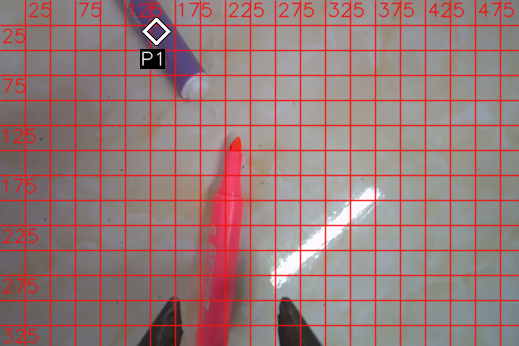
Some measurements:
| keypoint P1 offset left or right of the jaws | left by 31 mm |
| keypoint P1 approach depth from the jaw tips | 64 mm |
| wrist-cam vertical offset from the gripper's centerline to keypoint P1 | up by 96 mm |
